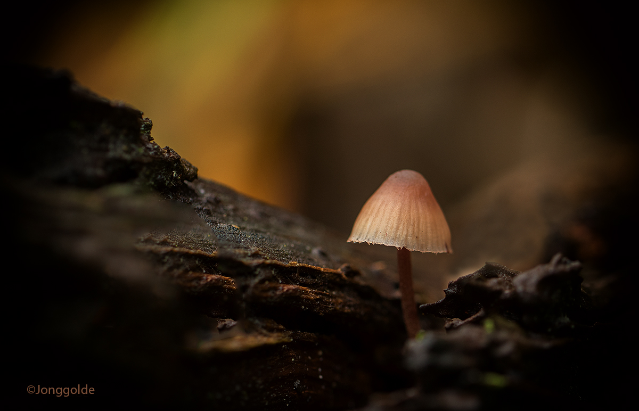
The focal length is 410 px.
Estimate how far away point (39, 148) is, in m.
0.05
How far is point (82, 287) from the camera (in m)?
0.05
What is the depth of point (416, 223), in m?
0.07
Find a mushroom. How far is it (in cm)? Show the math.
Position in the image: (403, 229)
Opposite edges: (397, 171), (414, 336)
Span in pixels = √((414 - 397)² + (336 - 171)²) = 166 px
True span ≈ 3.1 cm
Depth = focal length × true span / span in pixels = 410 × 3.1 / 166 = 7.7 cm
